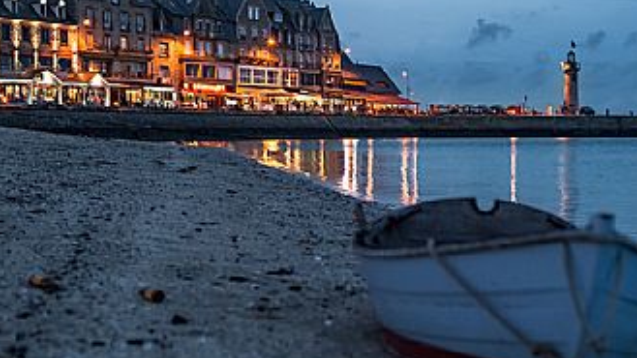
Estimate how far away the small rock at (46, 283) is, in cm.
989.1
